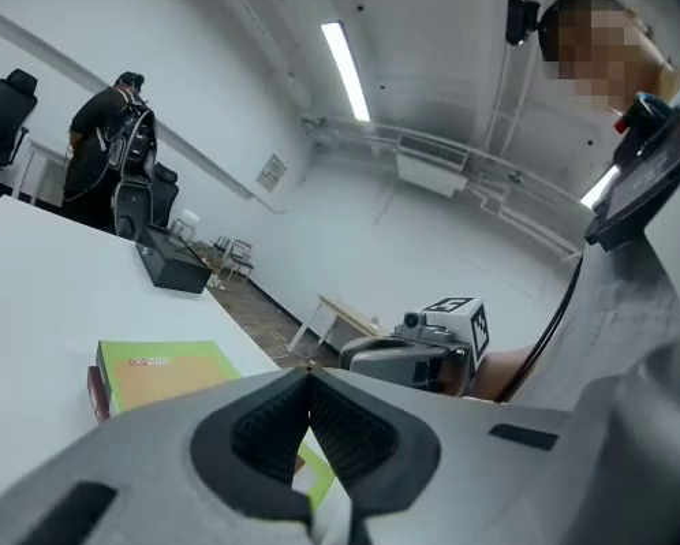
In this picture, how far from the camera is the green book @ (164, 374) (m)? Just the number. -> 0.16
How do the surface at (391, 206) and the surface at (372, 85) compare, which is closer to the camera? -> surface at (372, 85)
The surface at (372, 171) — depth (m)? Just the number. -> 3.37
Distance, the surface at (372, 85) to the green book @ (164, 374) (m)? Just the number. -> 3.25
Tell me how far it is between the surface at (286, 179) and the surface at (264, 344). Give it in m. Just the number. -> 2.90
